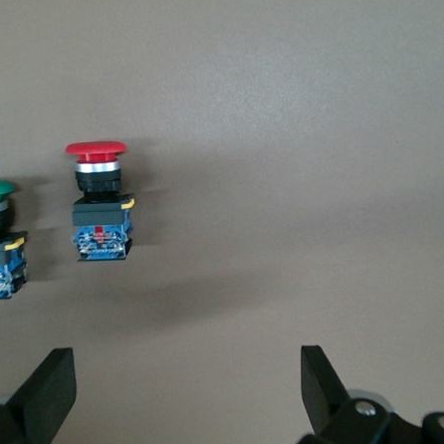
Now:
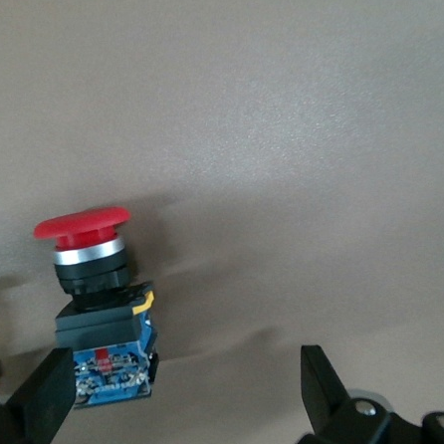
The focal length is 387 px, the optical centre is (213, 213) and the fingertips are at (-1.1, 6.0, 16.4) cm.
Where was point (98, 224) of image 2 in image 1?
[105, 150]
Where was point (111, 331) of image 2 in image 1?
[106, 216]
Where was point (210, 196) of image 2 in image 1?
[180, 144]
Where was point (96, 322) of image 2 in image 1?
[97, 210]
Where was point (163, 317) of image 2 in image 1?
[139, 217]
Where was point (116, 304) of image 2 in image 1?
[111, 201]
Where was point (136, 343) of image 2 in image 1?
[121, 226]
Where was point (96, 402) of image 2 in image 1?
[91, 258]
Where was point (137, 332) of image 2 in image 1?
[122, 220]
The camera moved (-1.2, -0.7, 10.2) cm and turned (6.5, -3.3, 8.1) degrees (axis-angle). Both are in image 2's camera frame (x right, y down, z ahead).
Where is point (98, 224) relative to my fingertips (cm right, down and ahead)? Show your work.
Same point in image 1: (105, 150)
Lens distortion: small
Without the rotation = (105, 150) rotated by (-6.5, 3.3, -8.1) degrees = (125, 209)
Shift in x = 125 − 98 = 27 px
Pixels from centre = 125 − 213 = -88 px
Depth = (focal length × move right − pixels from centre × move ahead) / shift = (387 × (-1.2) − (-88) × 10.2) / 27 = (-464.4 − (-897.6)) / 27 = 433.2 / 27 = 16.0 cm
Right of the camera = (x − centre x) × depth / focal length = (98 − 213) × 16.0 / 387 = -4.8 cm
Down from the camera = (y − centre y) × depth / focal length = (224 − 213) × 16.0 / 387 = 0.5 cm
Offset = (right, down, depth) − fingertips = (-4.8, 0.5, 16.0) − (-1.1, 6.0, 16.4) = (-3.7, -5.5, -0.4) cm
Between the fingers? no
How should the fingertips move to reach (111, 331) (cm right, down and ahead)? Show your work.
Same point in image 1: (106, 216)
Lens distortion: small
Without the rotation = (106, 216) rotated by (-6.5, 3.3, -8.1) degrees = (133, 273)
Shift in y = 273 − 331 = -58 px
Pixels from centre = 273 − 213 = 60 px
Depth = (focal length × move down − pixels from centre × move ahead) / shift = (387 × (-0.7) − 60 × 10.2) / (-58) = (-270.9 − 612) / (-58) = -882.9 / (-58) = 15.2 cm
Right of the camera = (x − centre x) × depth / focal length = (111 − 213) × 15.2 / 387 = -4.0 cm
Down from the camera = (y − centre y) × depth / focal length = (331 − 213) × 15.2 / 387 = 4.6 cm
Offset = (right, down, depth) − fingertips = (-4.0, 4.6, 15.2) − (-1.1, 6.0, 16.4) = (-2.9, -1.4, -1.2) cm
Between the fingers? maybe
